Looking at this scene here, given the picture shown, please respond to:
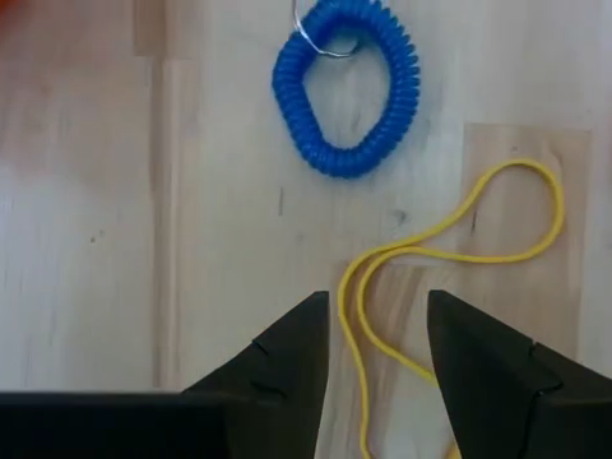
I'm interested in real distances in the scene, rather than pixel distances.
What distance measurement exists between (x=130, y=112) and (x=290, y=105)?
5.2cm

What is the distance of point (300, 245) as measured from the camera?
136 mm

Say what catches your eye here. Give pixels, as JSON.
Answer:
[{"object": "blue ring band", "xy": [346, 89]}, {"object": "thin yellow rubber band", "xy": [441, 255]}]

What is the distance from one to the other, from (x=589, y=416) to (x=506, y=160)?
0.102 meters

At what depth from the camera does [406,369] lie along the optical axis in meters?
0.135

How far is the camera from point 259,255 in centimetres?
13.7

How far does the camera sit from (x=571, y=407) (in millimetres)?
49

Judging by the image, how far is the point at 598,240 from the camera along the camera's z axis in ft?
0.423

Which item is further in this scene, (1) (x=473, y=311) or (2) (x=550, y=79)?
(2) (x=550, y=79)

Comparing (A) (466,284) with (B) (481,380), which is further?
(A) (466,284)

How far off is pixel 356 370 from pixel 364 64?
100 millimetres

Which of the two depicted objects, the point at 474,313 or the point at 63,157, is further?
the point at 63,157

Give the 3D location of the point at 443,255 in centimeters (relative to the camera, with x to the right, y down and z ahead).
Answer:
(4.5, 0.9, 13.2)

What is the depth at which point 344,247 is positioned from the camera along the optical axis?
0.135 meters

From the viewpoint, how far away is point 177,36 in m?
0.137

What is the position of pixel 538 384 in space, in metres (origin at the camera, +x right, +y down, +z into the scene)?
(0.034, 0.023, 0.058)

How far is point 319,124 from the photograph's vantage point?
0.134m
